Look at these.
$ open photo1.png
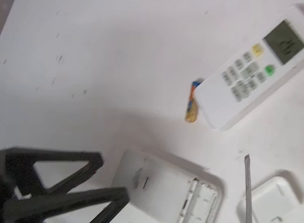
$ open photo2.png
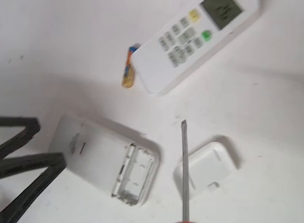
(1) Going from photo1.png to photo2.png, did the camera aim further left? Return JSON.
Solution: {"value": "no"}
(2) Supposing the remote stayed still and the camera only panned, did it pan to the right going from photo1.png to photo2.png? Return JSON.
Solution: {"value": "yes"}
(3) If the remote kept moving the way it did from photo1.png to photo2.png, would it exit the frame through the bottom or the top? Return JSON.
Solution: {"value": "the top"}
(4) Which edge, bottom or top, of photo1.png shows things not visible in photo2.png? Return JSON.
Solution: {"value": "top"}
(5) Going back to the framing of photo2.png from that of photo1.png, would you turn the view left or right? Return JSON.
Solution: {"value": "right"}
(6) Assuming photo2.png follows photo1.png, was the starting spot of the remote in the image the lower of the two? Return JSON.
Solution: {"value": "yes"}
